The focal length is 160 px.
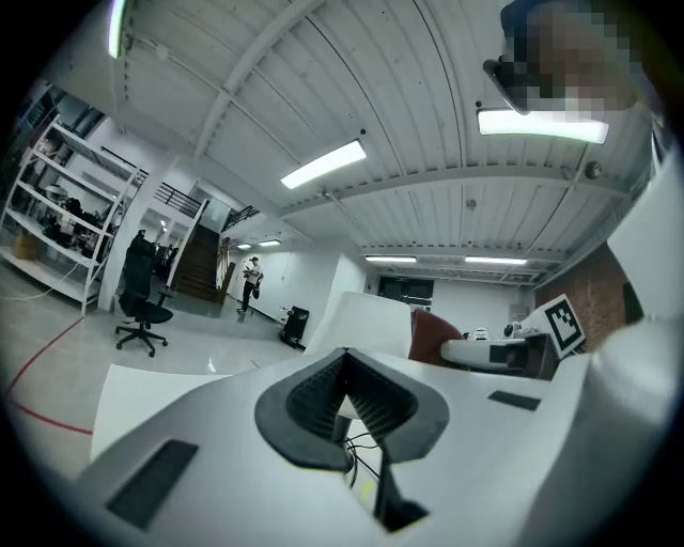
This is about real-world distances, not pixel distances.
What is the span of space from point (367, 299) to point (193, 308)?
12.973ft

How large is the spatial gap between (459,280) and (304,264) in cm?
421.1

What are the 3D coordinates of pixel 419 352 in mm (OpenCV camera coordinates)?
(94, 96, 173)

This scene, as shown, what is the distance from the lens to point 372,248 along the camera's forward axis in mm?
4010

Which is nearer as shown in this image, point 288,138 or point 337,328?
point 337,328

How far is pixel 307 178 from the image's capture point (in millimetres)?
1754

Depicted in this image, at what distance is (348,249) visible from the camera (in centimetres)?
387.1

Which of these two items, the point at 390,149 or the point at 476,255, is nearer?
the point at 390,149

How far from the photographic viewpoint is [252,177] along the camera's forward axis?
243.2 centimetres

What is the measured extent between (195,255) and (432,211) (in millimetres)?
6314

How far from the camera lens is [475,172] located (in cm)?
130.1

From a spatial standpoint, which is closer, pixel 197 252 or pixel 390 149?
pixel 390 149

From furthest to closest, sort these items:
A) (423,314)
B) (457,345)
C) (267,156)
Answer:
(267,156)
(423,314)
(457,345)

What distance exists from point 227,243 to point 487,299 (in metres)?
7.93

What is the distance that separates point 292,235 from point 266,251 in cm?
148.3

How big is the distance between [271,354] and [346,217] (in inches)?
112.48

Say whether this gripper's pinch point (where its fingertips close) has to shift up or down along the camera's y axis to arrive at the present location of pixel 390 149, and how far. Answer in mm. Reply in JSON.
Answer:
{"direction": "up", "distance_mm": 1461}

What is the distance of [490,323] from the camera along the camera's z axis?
3.15 metres

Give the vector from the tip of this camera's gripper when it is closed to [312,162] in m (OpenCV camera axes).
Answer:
(-0.320, -1.228, 1.397)

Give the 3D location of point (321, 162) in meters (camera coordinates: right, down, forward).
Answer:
(-0.218, -1.155, 1.489)

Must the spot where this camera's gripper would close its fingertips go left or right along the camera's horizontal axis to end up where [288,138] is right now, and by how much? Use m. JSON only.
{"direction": "left", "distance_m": 0.685}

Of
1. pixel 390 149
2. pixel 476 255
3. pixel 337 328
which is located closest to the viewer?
pixel 337 328

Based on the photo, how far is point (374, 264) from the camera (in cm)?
466.3

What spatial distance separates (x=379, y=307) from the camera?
0.23 metres

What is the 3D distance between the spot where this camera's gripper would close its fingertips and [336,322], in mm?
133

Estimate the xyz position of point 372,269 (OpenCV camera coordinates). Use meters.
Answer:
(0.921, -0.106, 4.838)

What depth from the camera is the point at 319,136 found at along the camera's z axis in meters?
1.55
